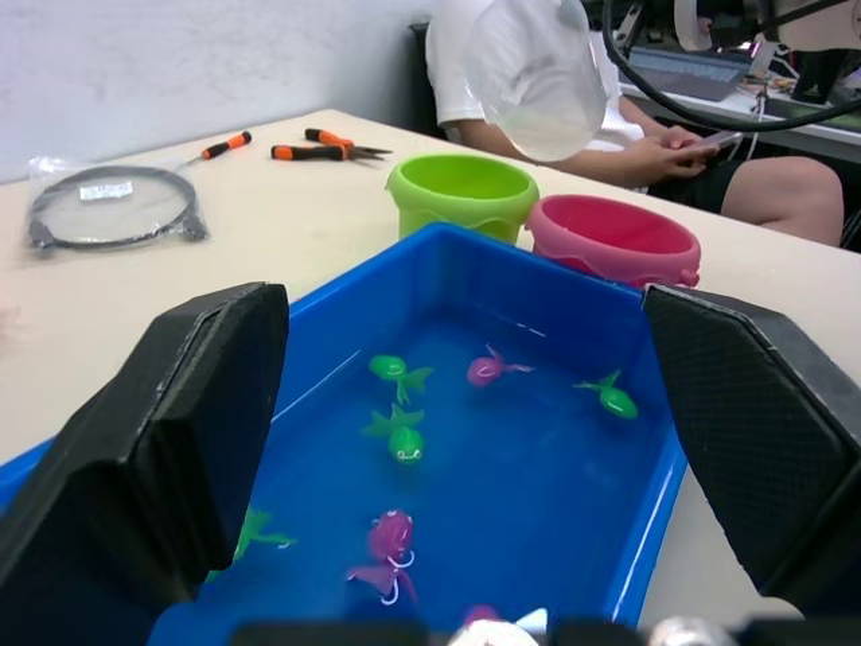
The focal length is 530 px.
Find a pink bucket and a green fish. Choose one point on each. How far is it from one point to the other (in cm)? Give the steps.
Pink bucket: at (616, 232), depth ≈ 38.8 cm
Green fish: at (390, 369), depth ≈ 31.7 cm
Gap across the image ≈ 18.8 cm
Depth gap = 38.8 - 31.7 = 7.1 cm
Distance = sqrt(gap across the image^2 + depth gap^2) = sqrt(18.8^2 + 7.1^2) = 20.1 cm
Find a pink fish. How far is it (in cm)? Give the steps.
Location: (390, 539)
Edges: (378, 519), (383, 604)
Size in pixels = sqrt((383 - 378)^2 + (604 - 519)^2) = 85 px
Physical size ≈ 3.4 cm
Depth = focal length * physical size / size in pixels = 530 * 3.4 / 85 = 21.2 cm
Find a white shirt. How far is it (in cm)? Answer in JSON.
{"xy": [452, 20], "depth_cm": 83.1}
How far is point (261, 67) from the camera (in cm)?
73.8
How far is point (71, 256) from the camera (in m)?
0.43
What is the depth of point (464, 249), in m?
0.34
